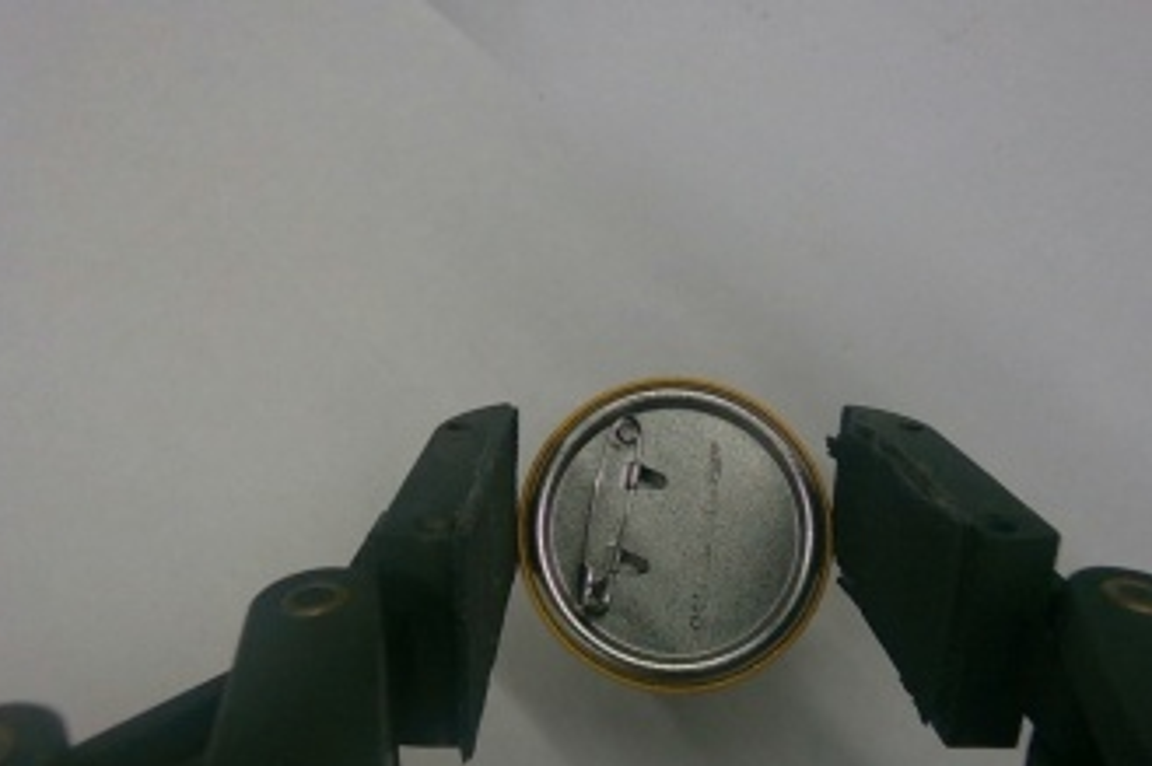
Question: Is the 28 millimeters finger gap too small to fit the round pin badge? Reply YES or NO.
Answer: YES

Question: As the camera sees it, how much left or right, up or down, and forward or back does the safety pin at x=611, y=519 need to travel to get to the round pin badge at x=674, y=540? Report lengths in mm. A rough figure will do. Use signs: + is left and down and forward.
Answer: [-8, 3, -1]

